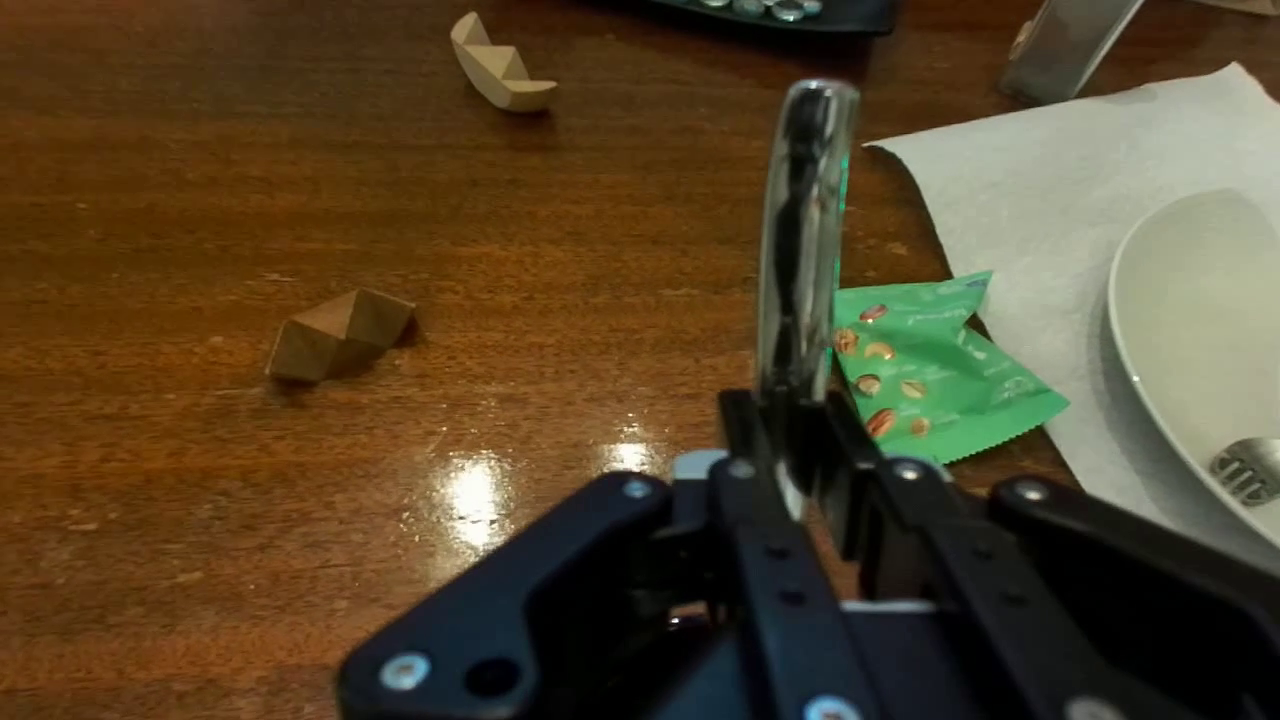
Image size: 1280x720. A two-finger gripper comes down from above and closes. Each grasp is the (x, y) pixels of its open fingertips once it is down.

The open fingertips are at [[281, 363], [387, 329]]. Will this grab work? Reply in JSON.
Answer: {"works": false, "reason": "finger_hits_object"}

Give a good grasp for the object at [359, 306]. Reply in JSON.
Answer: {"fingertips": [[243, 385], [437, 304]]}

